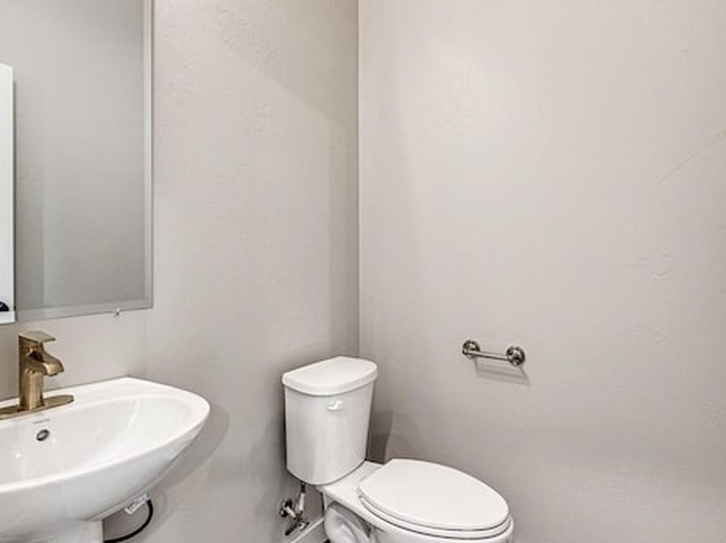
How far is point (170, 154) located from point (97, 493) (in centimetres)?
86

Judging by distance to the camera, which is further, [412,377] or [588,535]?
[412,377]

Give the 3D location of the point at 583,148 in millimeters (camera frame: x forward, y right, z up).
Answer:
(1531, 724, 405)

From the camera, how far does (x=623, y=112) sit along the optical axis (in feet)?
4.78

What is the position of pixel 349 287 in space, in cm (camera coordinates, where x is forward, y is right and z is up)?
(200, -6, -6)

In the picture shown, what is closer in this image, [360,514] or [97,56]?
[97,56]

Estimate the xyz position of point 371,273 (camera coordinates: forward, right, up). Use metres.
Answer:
(2.03, 0.04, -0.01)

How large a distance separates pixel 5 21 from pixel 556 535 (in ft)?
7.08

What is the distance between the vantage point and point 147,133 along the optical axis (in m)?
1.25

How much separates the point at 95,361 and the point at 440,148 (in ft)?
4.44

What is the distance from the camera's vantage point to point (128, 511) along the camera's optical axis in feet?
3.78

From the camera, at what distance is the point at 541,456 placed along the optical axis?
5.46ft

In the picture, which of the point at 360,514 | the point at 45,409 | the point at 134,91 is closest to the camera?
the point at 45,409

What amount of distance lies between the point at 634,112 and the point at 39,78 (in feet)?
5.33

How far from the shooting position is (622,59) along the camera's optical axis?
1449 mm

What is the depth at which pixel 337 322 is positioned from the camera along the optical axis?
1.94m

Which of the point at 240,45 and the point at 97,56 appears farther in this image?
the point at 240,45

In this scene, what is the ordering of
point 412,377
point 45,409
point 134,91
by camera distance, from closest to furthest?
point 45,409 < point 134,91 < point 412,377

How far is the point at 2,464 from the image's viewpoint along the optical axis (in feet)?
3.07

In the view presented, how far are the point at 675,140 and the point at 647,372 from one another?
710 mm

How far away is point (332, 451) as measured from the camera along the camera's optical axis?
1.57 meters

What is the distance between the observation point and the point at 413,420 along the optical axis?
6.37 feet

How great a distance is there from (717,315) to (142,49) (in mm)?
1768
